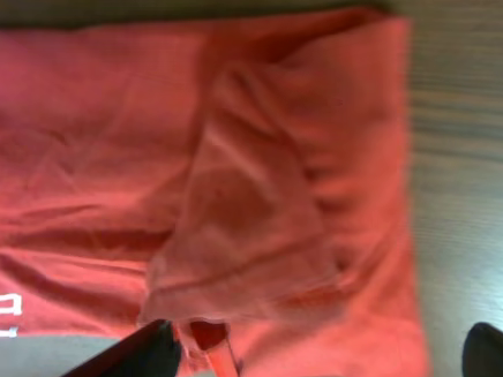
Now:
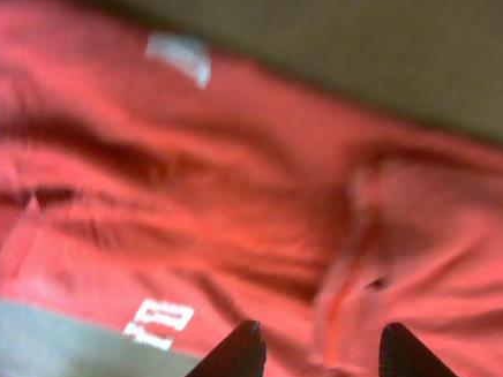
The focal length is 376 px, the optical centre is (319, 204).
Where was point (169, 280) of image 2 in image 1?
out of view
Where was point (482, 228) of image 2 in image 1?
[176, 115]
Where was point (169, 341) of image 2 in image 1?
[14, 329]
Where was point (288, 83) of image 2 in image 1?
out of view
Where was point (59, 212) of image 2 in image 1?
out of view
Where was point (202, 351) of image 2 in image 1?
[47, 329]
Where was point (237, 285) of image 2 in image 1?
[23, 255]
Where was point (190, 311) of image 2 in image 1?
[17, 296]
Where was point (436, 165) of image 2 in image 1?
[107, 65]
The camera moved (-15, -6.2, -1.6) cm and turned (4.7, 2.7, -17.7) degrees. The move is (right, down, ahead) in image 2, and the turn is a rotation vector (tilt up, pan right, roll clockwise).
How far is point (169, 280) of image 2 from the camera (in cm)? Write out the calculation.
In image 1: out of view, so can't triangulate
Depth by eye ≈ 26.2 cm
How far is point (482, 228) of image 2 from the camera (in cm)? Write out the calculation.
In image 1: (176, 115)
Lens distortion: small
With the camera's turn undone = (176, 115) rotated by (-4.7, -2.7, 17.7) degrees = (188, 104)
Disparity in x = 188 - 482 = -294 px
Pixels from centre = 188 - 319 = -131 px
Depth = (focal length * move right - pixels from centre * move ahead) / disparity = (376 * (-15) - (-131) * (-1.6)) / (-294) = (-5640 - 209.6) / (-294) = -5849.6 / (-294) = 19.9 cm
